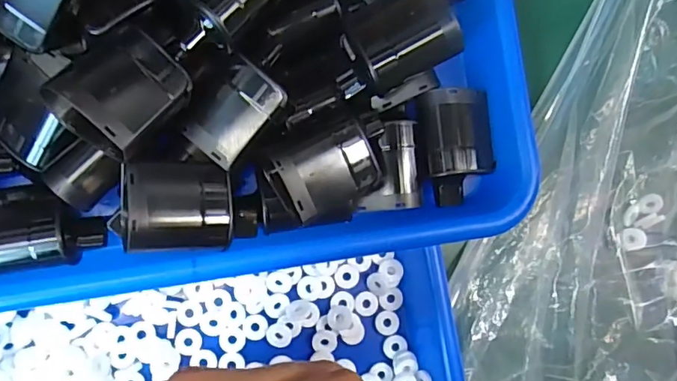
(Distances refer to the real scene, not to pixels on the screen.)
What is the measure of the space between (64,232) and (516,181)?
0.205 metres

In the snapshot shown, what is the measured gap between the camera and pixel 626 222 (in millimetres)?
318

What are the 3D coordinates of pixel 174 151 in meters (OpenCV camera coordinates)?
(-0.071, -0.016, 0.225)

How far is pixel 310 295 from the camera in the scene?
10.95 inches

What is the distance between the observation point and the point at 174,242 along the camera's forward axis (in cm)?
20.5

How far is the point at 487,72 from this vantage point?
0.265 metres

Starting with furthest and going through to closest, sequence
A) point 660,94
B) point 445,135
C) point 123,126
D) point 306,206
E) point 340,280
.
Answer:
1. point 660,94
2. point 340,280
3. point 445,135
4. point 306,206
5. point 123,126

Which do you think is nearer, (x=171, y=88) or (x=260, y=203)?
(x=171, y=88)

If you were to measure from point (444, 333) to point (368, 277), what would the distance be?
50 mm

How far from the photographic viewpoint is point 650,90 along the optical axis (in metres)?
0.315

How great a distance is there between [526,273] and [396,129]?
0.399ft

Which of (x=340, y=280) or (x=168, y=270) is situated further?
(x=340, y=280)

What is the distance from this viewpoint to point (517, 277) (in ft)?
0.978

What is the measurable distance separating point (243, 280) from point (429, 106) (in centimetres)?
13.0

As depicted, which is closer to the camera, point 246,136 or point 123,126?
point 123,126

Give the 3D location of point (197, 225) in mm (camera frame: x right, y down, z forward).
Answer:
(-57, 14, 208)

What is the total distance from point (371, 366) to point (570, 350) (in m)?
0.113

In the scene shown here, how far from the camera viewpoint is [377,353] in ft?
0.931

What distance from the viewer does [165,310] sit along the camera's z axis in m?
0.264

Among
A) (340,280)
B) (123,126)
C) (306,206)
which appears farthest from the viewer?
(340,280)

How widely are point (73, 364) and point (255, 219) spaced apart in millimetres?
122

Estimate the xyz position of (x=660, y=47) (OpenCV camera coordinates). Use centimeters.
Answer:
(18.3, -8.0, 30.7)

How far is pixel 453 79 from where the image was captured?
0.279 metres
